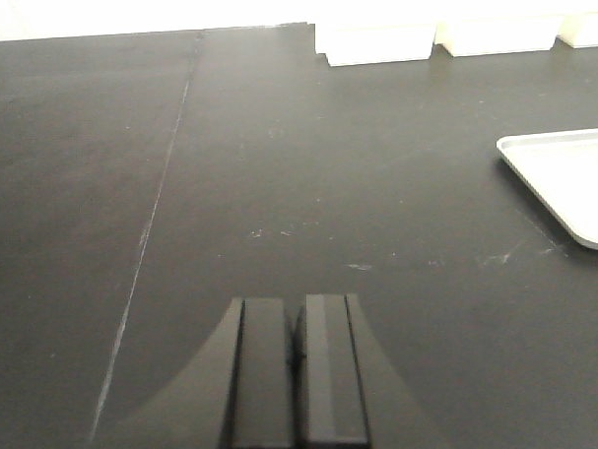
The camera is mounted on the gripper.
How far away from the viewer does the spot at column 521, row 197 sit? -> I'd estimate 37 centimeters.
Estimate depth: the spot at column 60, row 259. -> It's 34 centimeters away.
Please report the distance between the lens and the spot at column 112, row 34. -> Depth: 74 centimeters.
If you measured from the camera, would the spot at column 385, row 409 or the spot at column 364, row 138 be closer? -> The closer one is the spot at column 385, row 409.
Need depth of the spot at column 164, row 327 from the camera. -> Depth: 29 centimeters.
